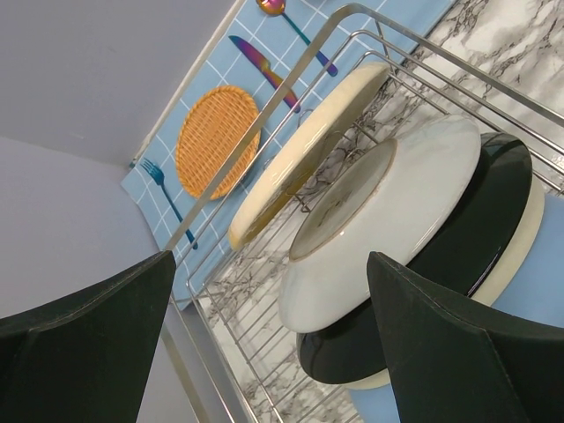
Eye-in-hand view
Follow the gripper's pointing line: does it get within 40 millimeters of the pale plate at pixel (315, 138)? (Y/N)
Y
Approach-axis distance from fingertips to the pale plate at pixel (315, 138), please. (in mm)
95 millimeters
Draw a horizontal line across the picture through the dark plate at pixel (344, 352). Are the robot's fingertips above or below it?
above
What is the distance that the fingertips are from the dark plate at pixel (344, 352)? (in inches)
3.7 inches
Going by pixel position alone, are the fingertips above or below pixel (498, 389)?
above
